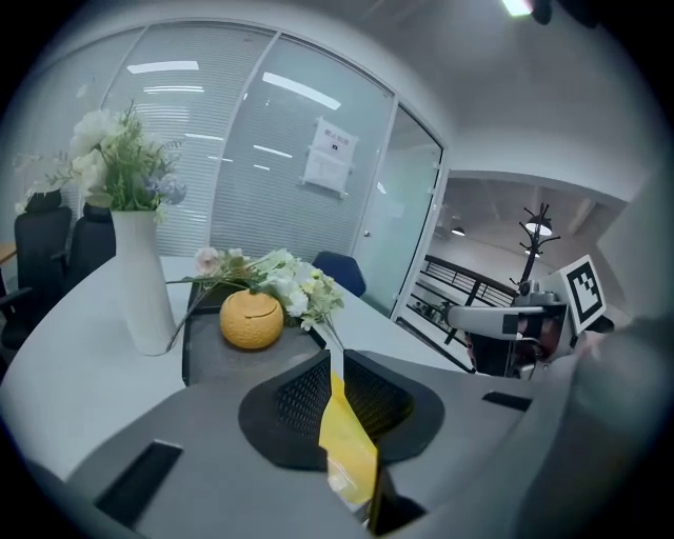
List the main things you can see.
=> White vase, flowers, round orange object, dark tray, table, chairs, glass wall, coat rack
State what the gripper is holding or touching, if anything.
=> Apparently the stem end of a flower bunch
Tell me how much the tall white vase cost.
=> The photo can't show what the vase cost.
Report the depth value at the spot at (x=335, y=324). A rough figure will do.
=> 0.4 m.
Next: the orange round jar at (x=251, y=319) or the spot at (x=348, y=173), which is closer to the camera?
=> The orange round jar at (x=251, y=319).
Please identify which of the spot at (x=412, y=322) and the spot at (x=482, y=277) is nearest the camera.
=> The spot at (x=482, y=277).
